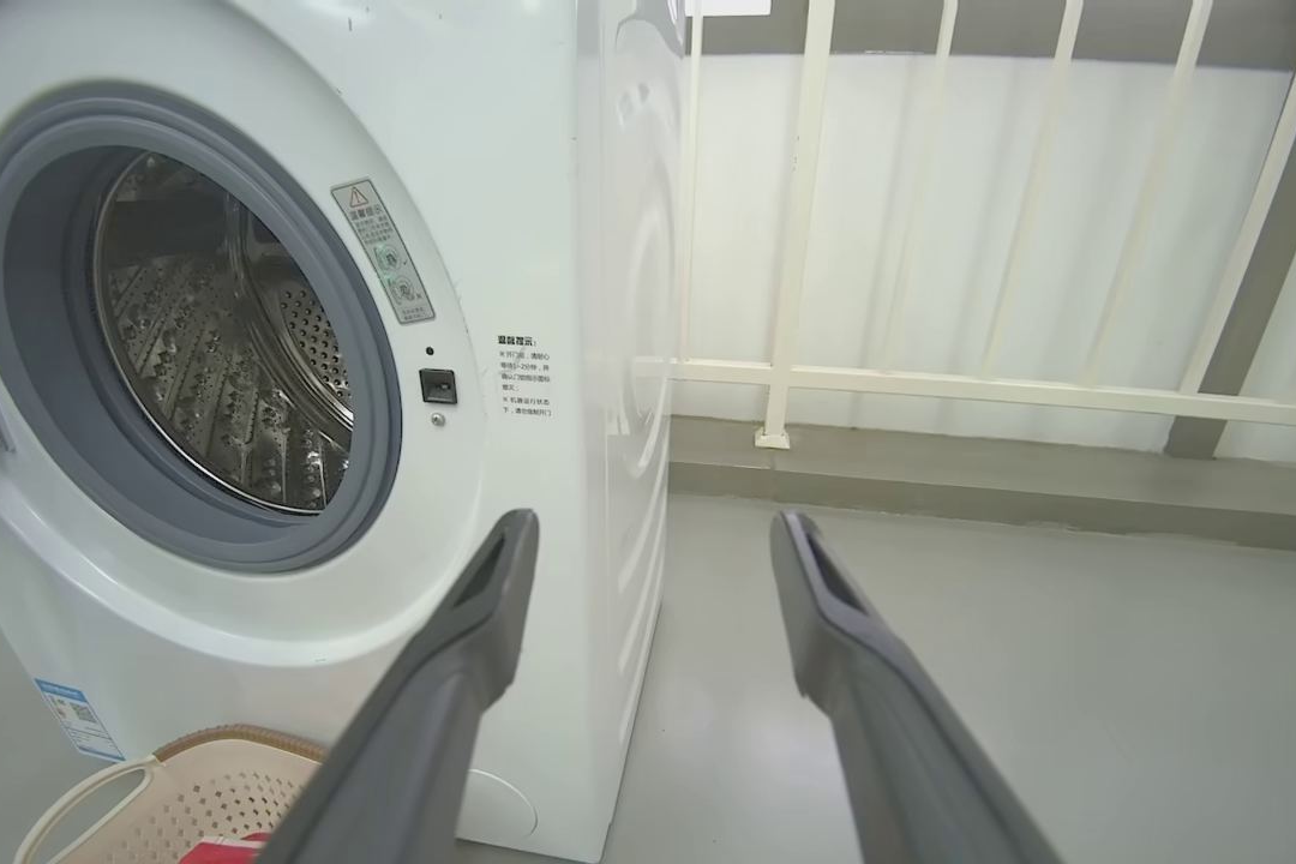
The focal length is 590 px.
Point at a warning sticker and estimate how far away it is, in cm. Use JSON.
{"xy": [355, 196], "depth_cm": 32.2}
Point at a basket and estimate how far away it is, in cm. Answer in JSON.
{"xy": [222, 781], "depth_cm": 49.9}
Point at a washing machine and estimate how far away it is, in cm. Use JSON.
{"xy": [163, 289], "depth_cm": 61.9}
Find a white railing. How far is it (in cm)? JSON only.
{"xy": [783, 373], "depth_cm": 113.3}
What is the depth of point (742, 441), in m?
1.214
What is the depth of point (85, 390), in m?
0.464
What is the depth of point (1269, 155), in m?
0.918
